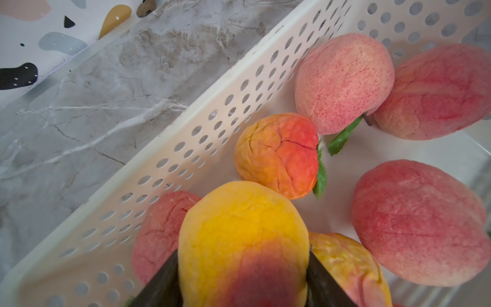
Hand frame: the basket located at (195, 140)'s up/down offset from the tool axis?
a) 5 cm down b) 5 cm up
b)
Teleop check — nudging the hand 2 cm forward, would it still be short of the wrinkled yellow-orange peach located at (275, 152)?
a) No b) Yes
b)
how far till the fingertips are even with the basket
a) 5 cm b) 9 cm
a)
what's the side-to-side gap from the fingers to the basket
a) 3 cm right b) 3 cm left
b)
For this frame, decide whether the end effector is aligned with the wrinkled yellow-orange peach located at (275, 152) to within 2 cm.
a) Yes b) No
b)
